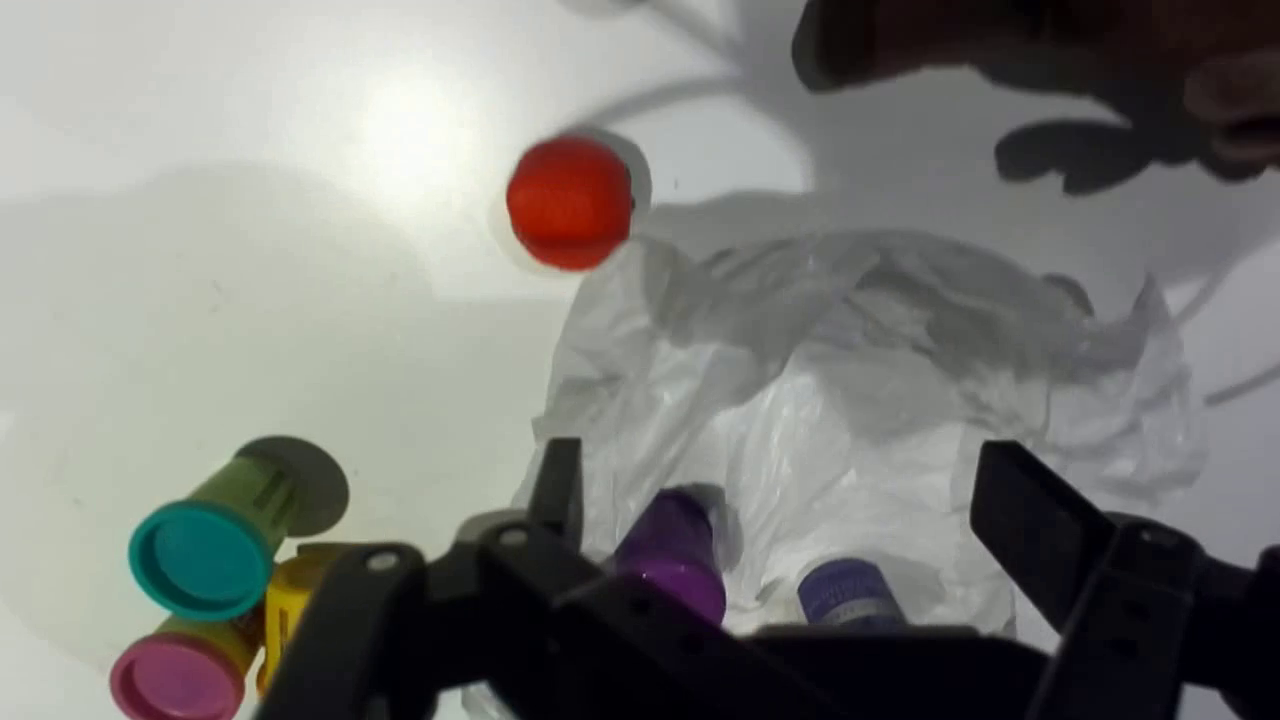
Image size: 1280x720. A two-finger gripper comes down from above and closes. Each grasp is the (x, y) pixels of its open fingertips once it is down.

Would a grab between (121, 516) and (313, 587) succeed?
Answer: No

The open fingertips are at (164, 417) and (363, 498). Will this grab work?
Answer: No

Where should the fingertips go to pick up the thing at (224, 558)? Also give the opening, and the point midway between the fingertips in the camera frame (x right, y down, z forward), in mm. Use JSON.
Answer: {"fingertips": [[121, 504], [345, 537]], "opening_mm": 90, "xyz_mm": [-171, 66, 307]}

